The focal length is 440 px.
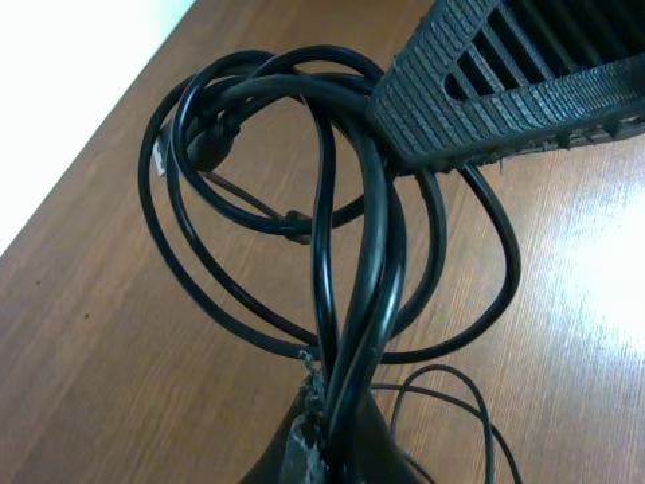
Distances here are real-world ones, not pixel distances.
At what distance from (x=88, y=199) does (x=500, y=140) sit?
48.1 cm

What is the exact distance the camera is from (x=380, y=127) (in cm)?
8.7

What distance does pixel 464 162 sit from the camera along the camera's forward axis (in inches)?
3.44

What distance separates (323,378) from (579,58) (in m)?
0.08

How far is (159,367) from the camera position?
382 millimetres

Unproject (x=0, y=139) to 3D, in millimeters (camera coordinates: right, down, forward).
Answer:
(-301, -97, 420)

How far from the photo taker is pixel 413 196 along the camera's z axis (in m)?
0.43

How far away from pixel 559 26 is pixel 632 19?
1.3 centimetres

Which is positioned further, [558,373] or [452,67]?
[558,373]

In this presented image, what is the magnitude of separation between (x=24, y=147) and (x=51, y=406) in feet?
0.83

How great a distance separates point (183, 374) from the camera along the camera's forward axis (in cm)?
37.7

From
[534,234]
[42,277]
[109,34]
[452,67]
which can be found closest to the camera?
[452,67]

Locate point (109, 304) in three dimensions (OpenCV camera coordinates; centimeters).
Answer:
(-19.8, 5.8, 41.4)

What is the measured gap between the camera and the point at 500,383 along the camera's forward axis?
0.34m

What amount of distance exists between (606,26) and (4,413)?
47.8 centimetres

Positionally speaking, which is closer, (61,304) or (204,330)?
(204,330)

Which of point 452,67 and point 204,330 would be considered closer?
point 452,67

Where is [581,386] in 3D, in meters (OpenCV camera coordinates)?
(0.206, 0.115, 0.335)

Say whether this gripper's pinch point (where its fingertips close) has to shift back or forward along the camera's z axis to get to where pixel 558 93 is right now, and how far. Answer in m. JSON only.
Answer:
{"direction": "back", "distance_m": 0.017}

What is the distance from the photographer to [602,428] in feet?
1.05

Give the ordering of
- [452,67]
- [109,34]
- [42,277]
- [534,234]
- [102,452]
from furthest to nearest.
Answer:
[109,34]
[42,277]
[534,234]
[102,452]
[452,67]

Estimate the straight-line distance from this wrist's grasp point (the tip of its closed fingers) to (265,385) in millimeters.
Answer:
287

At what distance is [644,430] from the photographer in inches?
12.45

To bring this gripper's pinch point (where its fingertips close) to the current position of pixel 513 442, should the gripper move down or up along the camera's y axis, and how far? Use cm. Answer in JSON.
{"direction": "down", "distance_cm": 11.9}

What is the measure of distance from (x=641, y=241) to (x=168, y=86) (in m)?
0.53

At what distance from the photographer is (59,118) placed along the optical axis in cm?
47.1

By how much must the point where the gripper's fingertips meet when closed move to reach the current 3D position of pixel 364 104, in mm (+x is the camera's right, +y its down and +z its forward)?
(5, -62, -5)
